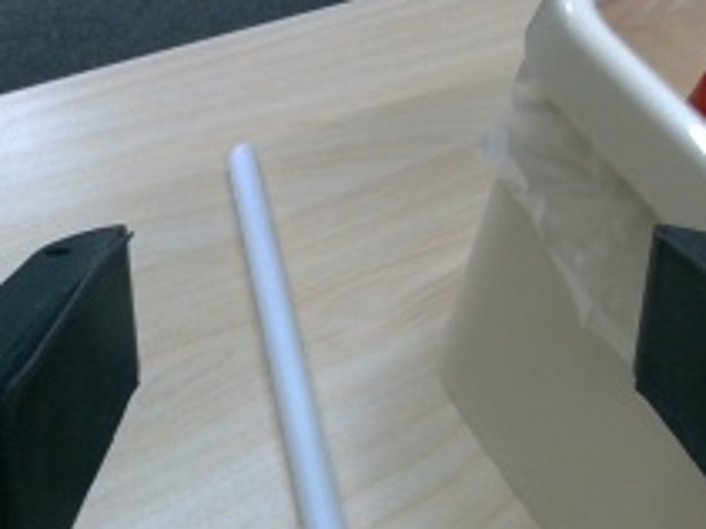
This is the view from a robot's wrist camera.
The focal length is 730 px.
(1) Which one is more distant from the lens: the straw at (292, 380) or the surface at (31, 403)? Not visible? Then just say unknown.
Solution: The straw at (292, 380).
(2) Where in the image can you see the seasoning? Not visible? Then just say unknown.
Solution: unknown
